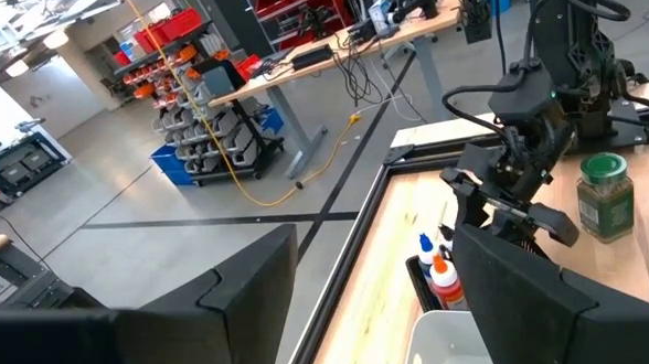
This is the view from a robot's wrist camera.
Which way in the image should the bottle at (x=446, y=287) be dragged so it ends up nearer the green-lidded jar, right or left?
right
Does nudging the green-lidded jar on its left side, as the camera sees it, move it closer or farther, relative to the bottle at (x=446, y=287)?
farther
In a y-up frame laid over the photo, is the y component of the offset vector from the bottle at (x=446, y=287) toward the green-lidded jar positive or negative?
positive
